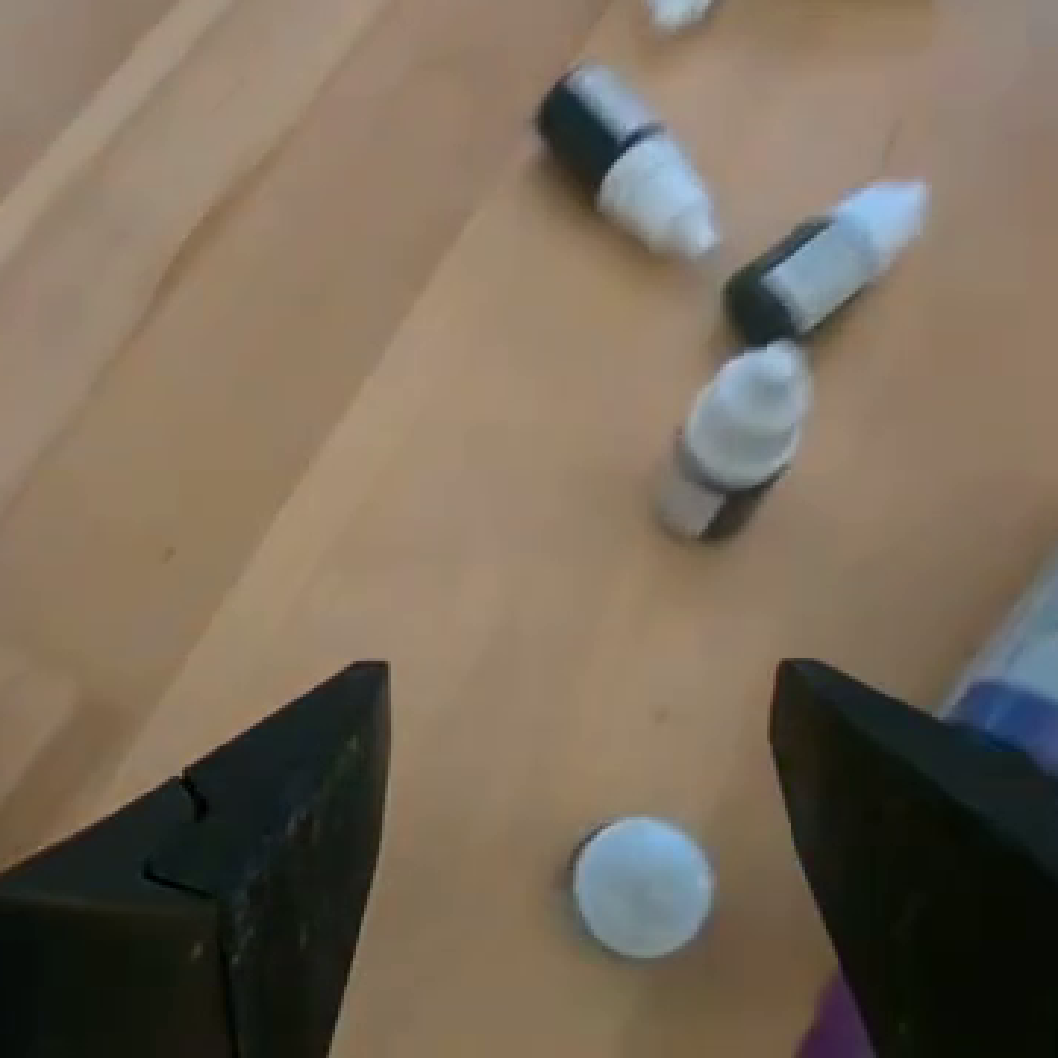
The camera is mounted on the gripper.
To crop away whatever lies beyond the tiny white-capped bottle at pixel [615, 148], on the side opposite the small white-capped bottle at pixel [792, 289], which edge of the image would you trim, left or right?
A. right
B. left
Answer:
B
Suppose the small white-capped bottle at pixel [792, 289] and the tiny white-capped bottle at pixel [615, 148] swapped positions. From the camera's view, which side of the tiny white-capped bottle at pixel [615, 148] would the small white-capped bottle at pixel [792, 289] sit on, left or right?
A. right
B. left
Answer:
B
